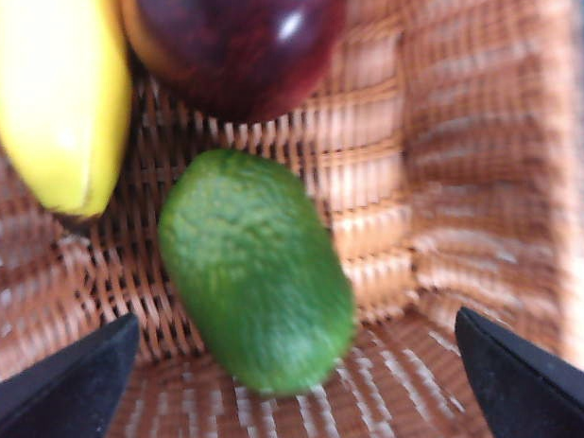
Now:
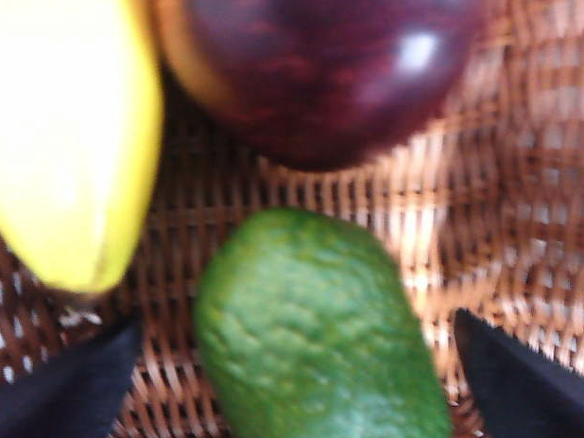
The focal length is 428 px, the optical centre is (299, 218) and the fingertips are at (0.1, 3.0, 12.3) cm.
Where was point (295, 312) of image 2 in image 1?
[221, 206]
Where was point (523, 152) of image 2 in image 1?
[417, 115]
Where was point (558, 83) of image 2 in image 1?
[434, 58]
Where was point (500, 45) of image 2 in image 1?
[394, 34]
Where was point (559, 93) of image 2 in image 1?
[436, 65]
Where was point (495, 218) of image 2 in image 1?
[401, 168]
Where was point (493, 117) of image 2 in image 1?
[394, 90]
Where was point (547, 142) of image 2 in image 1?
[432, 104]
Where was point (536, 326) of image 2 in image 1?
[442, 252]
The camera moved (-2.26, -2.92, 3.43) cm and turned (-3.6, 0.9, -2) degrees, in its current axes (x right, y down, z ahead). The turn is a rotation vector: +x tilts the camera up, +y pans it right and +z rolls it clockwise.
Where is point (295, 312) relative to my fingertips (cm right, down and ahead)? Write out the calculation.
Match in image 1: (221, 206)
Lens distortion: small
Corrected for the turn = (221, 206) rotated by (3.6, -0.9, 2) degrees = (215, 176)
Disparity in y = 176 - 312 = -136 px
Pixels from centre = 176 - 218 = -42 px
Depth = (focal length * move down - pixels from centre * move ahead) / disparity = (428 * (-2.92) - (-42) * 3.43) / (-136) = (-1249.76 - (-144.06)) / (-136) = -1105.7 / (-136) = 8.1 cm
Right of the camera = (x - centre x) * depth / focal length = (295 - 299) * 8.1 / 428 = -0.1 cm
Down from the camera = (y - centre y) * depth / focal length = (312 - 218) * 8.1 / 428 = 1.8 cm
From the fingertips = (right, down, depth) - fingertips = (-0.1, 1.8, 8.1) - (0.1, 3.0, 12.3) = (-0.2, -1.2, -4.2) cm
Between the fingers? no
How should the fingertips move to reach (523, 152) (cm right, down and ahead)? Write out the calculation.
Match in image 1: (417, 115)
Lens distortion: small
Corrected for the turn = (417, 115) rotated by (3.6, -0.9, 2) degrees = (416, 91)
Disparity in x = 416 - 523 = -107 px
Pixels from centre = 416 - 299 = 117 px
Depth = (focal length * move right - pixels from centre * move ahead) / disparity = (428 * (-2.26) - 117 * 3.43) / (-107) = (-967.28 - 401.31) / (-107) = -1368.59 / (-107) = 12.8 cm
Right of the camera = (x - centre x) * depth / focal length = (523 - 299) * 12.8 / 428 = 6.7 cm
Down from the camera = (y - centre y) * depth / focal length = (152 - 218) * 12.8 / 428 = -2.0 cm
From the fingertips = (right, down, depth) - fingertips = (6.7, -2.0, 12.8) - (0.1, 3.0, 12.3) = (6.6, -5.0, 0.5) cm
Between the fingers? no
